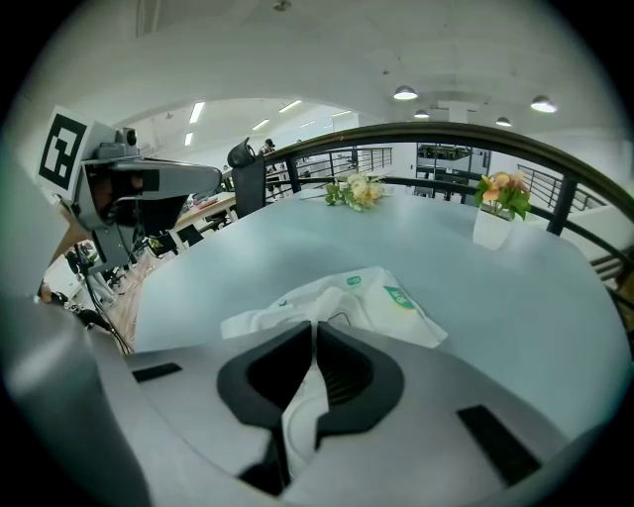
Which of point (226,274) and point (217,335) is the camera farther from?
Point (226,274).
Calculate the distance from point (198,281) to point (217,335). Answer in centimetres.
15 cm.
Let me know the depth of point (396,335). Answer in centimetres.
11 cm.
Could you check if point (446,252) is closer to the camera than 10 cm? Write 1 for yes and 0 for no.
0
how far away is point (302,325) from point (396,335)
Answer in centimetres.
8 cm.
